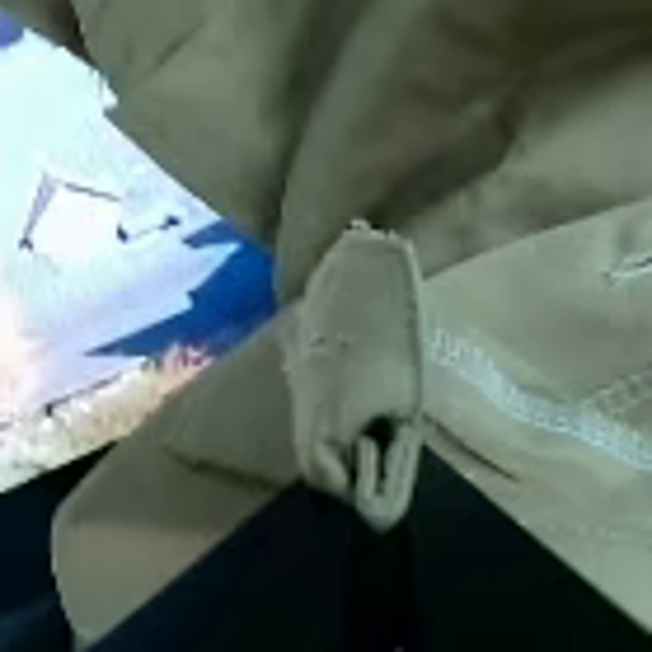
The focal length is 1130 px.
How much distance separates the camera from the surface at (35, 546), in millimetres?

322 mm.

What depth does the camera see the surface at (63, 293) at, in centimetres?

29.8 cm.

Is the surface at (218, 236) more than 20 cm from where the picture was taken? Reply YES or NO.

YES.

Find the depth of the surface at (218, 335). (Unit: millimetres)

322 mm.

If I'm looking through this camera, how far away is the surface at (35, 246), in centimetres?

29.1 cm.

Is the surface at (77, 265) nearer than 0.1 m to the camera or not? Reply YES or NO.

NO.

